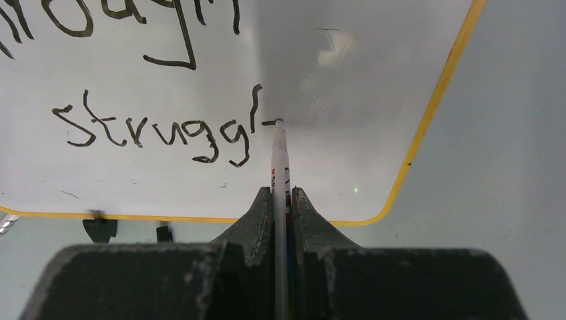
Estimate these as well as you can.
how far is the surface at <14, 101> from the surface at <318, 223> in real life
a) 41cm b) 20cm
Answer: b) 20cm
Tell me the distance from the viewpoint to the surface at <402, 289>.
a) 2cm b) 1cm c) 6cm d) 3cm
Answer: d) 3cm
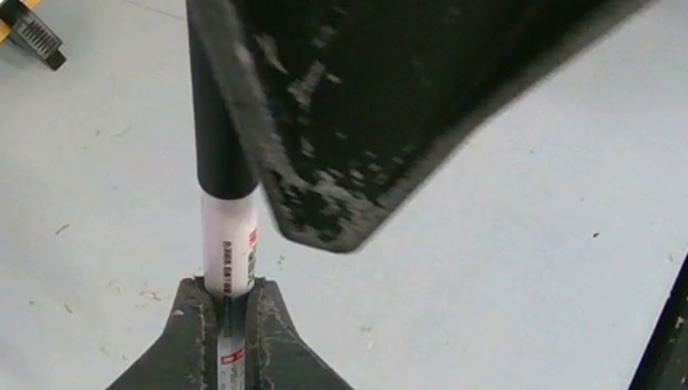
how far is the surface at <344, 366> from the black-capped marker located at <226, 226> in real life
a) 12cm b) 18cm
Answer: b) 18cm
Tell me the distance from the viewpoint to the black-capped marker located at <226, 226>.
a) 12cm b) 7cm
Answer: a) 12cm
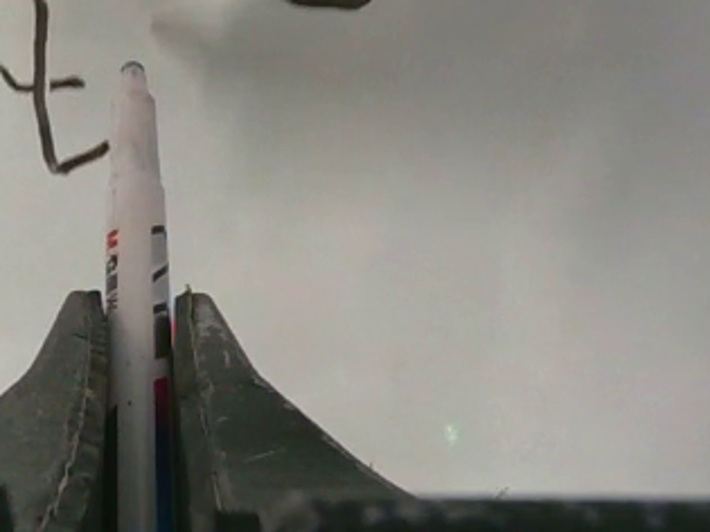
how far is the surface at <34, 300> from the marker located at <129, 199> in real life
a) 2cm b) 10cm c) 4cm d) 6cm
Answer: b) 10cm
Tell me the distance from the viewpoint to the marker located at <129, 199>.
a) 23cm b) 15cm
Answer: b) 15cm
